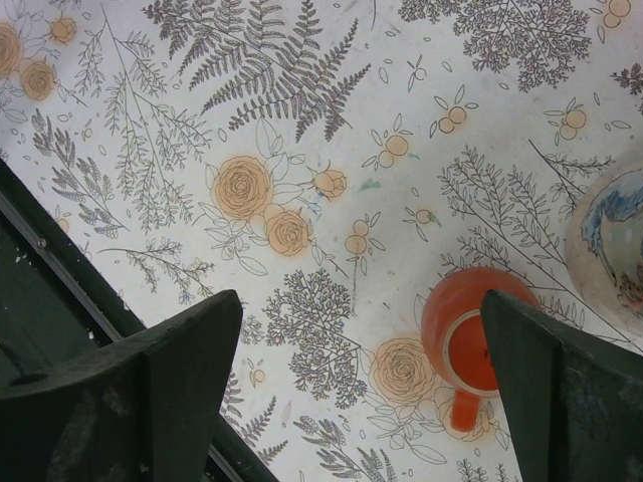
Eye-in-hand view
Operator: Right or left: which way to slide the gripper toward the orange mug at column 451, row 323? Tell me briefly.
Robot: Relative to my fingers, the orange mug at column 451, row 323 is on my right.
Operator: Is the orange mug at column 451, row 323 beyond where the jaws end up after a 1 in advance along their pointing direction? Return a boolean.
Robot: false
